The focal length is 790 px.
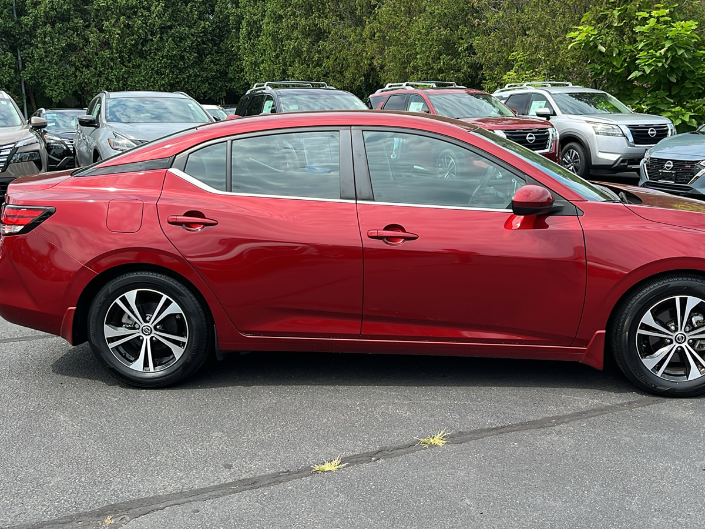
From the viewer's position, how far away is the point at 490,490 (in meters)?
3.40

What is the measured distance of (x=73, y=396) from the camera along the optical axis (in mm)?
4635

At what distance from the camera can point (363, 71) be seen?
35.4 meters

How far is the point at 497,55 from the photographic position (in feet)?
78.0

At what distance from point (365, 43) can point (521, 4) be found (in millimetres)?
11098

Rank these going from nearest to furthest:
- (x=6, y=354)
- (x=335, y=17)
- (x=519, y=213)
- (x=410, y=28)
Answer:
1. (x=519, y=213)
2. (x=6, y=354)
3. (x=410, y=28)
4. (x=335, y=17)

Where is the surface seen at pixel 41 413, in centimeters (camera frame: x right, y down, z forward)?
(-169, 81, 439)

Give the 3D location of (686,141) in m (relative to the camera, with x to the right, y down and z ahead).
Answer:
(5.38, -1.99, 12.49)

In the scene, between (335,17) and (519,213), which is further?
(335,17)

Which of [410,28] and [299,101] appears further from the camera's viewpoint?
[410,28]

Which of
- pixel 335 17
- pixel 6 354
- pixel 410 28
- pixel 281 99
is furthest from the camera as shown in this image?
pixel 335 17

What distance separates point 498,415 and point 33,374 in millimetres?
2879

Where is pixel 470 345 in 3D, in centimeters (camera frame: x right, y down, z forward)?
(66, 46, 443)

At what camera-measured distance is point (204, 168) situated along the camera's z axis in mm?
4656

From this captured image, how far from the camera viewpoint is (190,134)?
15.7 ft

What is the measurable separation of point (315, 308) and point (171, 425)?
3.25 ft

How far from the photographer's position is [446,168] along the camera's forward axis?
4.46m

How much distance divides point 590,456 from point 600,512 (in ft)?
1.72

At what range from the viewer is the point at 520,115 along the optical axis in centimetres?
1513

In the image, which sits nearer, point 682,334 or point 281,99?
point 682,334

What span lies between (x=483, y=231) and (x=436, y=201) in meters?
0.32

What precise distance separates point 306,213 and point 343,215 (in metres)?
0.21

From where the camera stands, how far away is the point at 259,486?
350 centimetres
